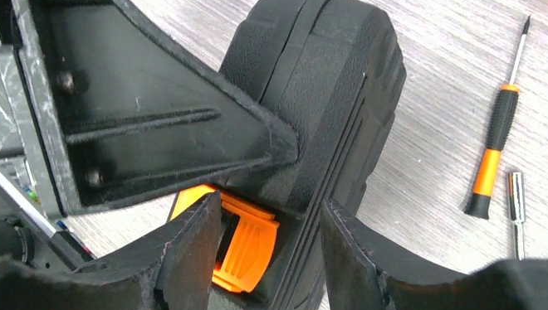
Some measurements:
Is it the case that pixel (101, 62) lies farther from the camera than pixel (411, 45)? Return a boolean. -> false
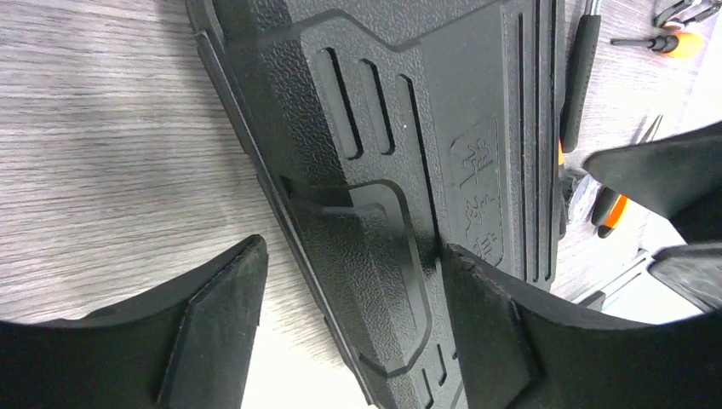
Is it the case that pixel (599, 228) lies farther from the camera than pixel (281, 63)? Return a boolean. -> true
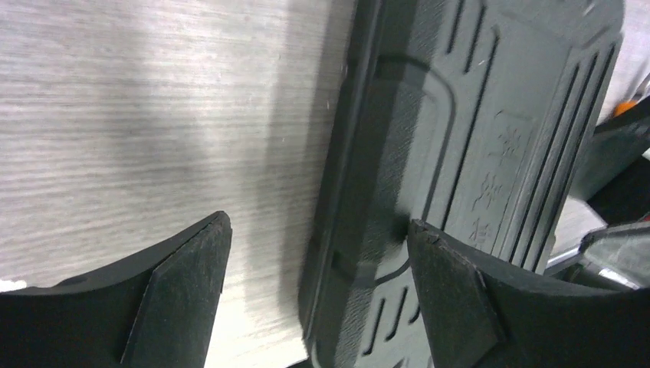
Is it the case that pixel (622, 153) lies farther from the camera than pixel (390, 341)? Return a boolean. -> true
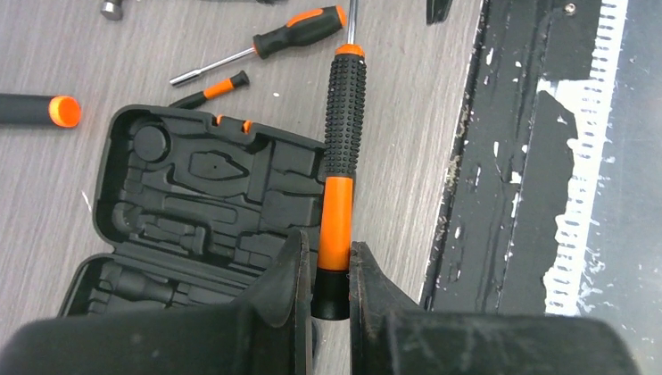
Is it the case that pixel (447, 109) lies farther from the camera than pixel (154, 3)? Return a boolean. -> false
